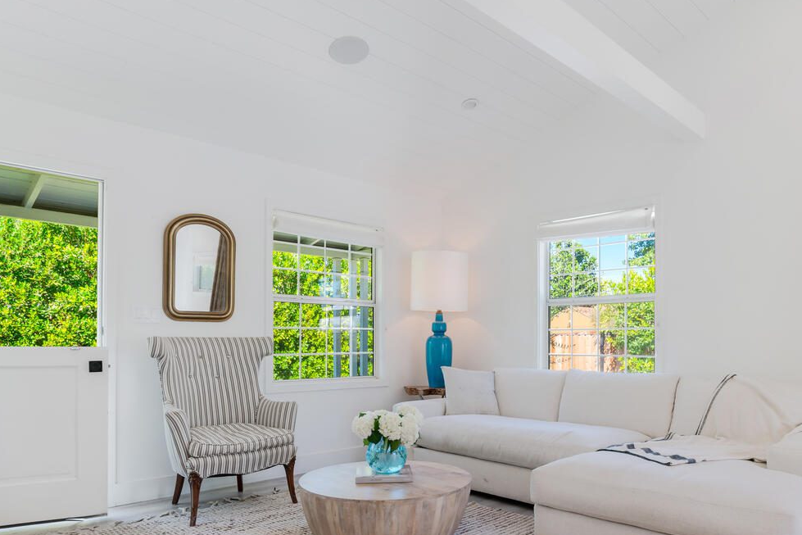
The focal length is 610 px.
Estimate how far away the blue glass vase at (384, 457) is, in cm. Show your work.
Endpoints: (365, 456), (407, 456)
Actual size ≈ 20.7 cm
Size in pixels = 407 - 365 = 42 px
Depth = focal length * actual size / size in pixels = 610 * 20.7 / 42 = 300.6 cm
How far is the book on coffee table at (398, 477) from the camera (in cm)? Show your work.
Endpoints: (355, 476), (412, 473)
Actual size ≈ 27.6 cm
Size in pixels = sqrt((412 - 355)^2 + (476 - 473)^2) = 57 px
Depth = focal length * actual size / size in pixels = 610 * 27.6 / 57 = 295.4 cm
